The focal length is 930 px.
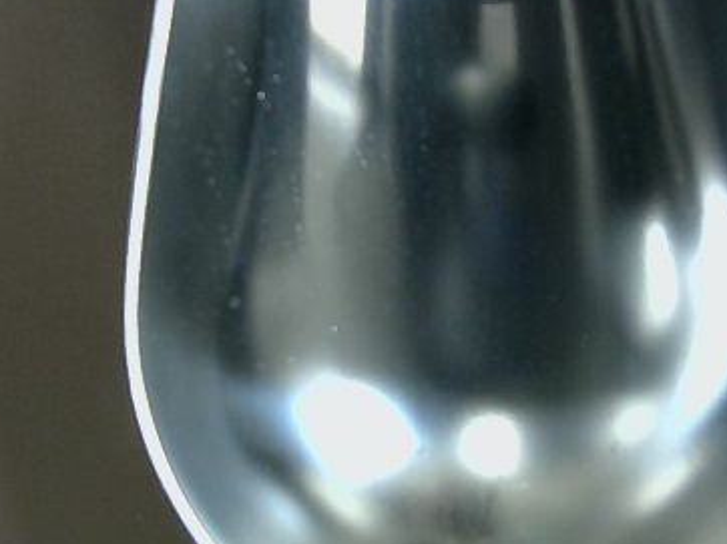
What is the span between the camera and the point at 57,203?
15.9cm

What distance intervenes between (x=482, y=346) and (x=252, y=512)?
0.04m

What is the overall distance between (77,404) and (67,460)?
0.01 metres

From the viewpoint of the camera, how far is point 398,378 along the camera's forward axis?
0.446 ft

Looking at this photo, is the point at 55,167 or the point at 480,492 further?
the point at 55,167

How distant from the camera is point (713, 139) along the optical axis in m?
0.14

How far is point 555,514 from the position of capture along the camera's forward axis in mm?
129

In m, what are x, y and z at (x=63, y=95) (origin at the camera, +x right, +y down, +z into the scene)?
(-0.050, -0.029, 0.157)

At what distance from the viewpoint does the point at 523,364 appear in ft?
0.45

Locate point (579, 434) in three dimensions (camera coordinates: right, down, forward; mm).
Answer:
(31, 24, 133)

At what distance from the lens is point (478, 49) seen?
13.9cm

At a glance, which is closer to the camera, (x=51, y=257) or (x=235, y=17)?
(x=235, y=17)

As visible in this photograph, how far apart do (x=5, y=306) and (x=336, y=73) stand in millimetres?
72

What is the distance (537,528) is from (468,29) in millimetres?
73

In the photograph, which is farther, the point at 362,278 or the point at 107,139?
the point at 107,139

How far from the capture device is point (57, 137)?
0.518 feet

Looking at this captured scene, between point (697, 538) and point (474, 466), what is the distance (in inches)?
1.25

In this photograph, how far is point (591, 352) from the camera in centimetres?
13.6

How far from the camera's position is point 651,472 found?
0.13m

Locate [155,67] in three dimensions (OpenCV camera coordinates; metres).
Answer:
(-0.028, -0.028, 0.129)

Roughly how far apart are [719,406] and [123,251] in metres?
0.10
